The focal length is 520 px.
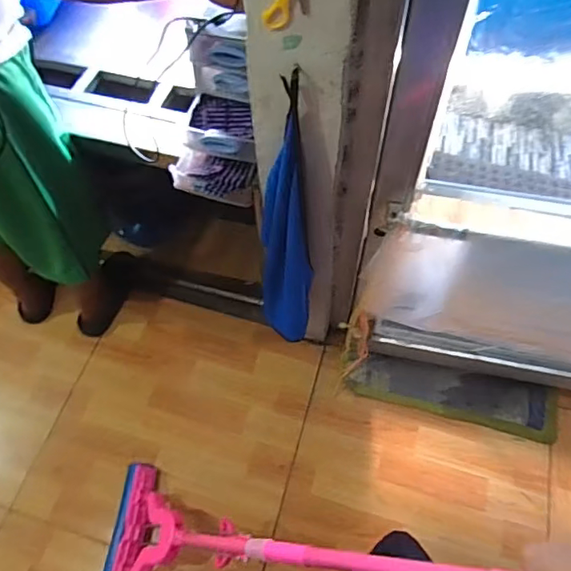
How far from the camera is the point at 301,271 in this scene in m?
1.00

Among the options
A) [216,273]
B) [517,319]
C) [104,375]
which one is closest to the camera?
[517,319]

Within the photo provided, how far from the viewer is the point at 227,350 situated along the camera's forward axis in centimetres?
151.4

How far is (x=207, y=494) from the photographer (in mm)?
1374

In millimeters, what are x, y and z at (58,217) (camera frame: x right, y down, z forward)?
(-468, -145, 1071)

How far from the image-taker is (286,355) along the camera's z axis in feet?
4.94

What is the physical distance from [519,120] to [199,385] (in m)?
1.59

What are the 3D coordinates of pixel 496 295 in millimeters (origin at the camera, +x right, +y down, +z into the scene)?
(411, 16, 1007)

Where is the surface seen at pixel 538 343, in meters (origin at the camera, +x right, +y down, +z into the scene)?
(0.544, 0.120, 1.121)

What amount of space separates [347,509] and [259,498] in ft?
0.71

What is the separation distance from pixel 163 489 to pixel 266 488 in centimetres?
25.6

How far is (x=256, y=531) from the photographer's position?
1318mm

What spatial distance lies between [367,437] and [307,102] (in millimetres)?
978

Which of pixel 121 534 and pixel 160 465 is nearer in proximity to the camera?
pixel 121 534

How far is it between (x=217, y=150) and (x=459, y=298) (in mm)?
551

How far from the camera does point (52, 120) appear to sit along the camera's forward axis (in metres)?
1.00

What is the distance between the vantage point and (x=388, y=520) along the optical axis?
4.276 feet

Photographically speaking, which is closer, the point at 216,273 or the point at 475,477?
the point at 475,477

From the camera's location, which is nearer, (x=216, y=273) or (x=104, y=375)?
(x=104, y=375)

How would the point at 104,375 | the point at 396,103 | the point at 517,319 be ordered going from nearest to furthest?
the point at 396,103, the point at 517,319, the point at 104,375

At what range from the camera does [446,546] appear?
127.2 cm

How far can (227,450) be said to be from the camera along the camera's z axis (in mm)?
1413

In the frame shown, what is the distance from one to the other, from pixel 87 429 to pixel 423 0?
1299mm
